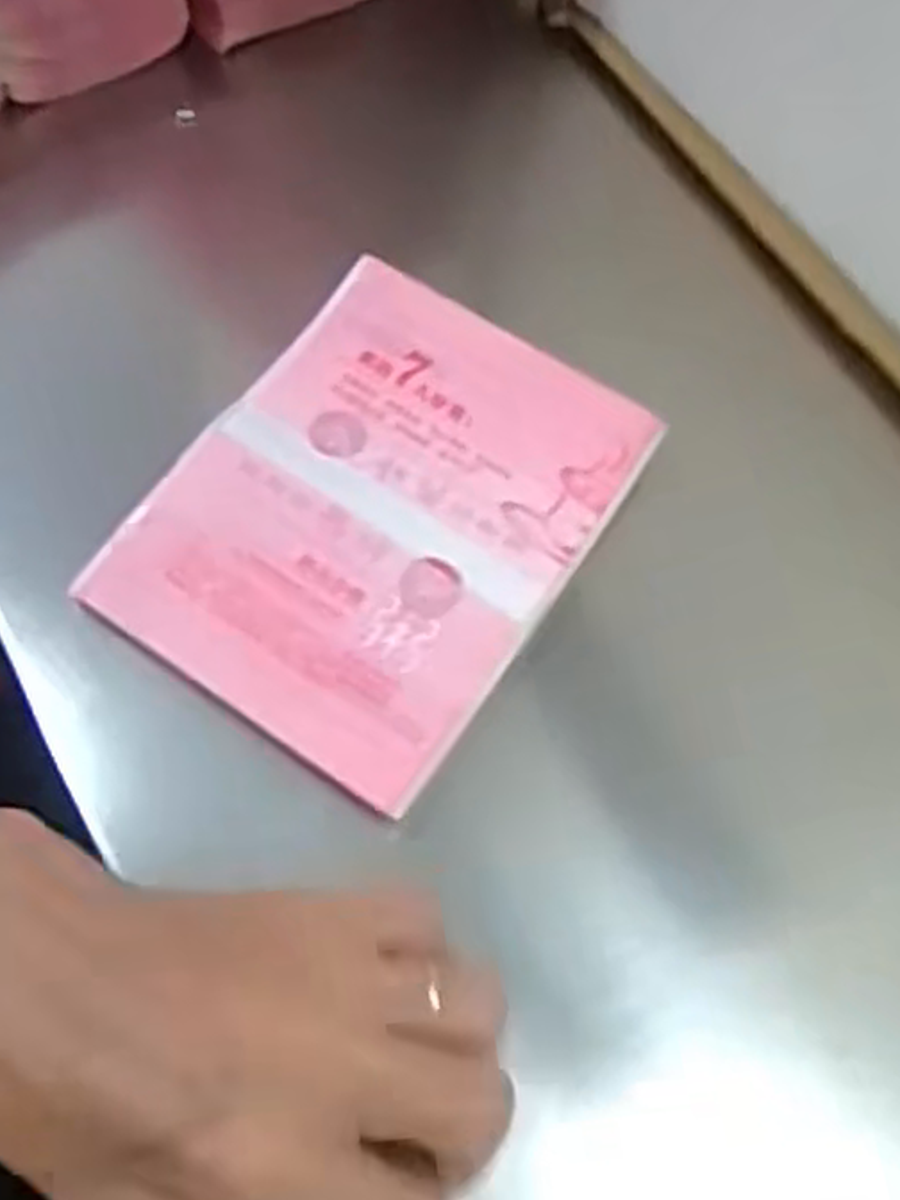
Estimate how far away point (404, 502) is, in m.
0.401
